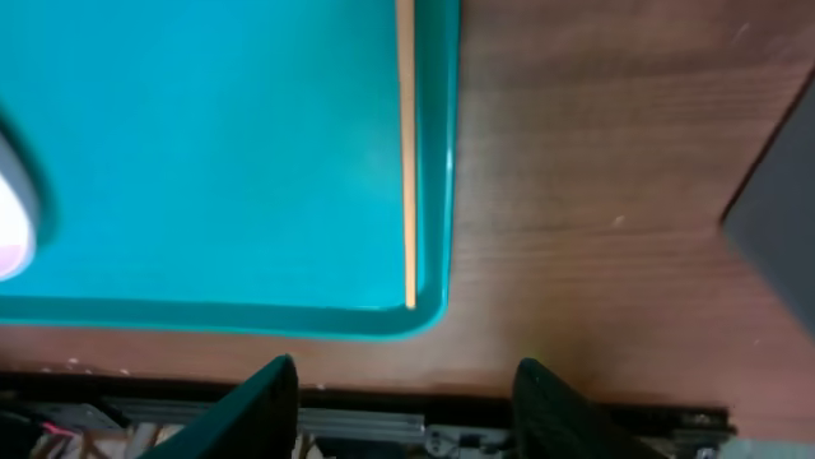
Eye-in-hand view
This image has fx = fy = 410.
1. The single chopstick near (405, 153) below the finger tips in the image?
no
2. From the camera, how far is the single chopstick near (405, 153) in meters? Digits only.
0.188
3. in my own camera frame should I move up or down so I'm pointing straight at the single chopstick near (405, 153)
up
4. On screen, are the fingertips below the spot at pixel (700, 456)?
no
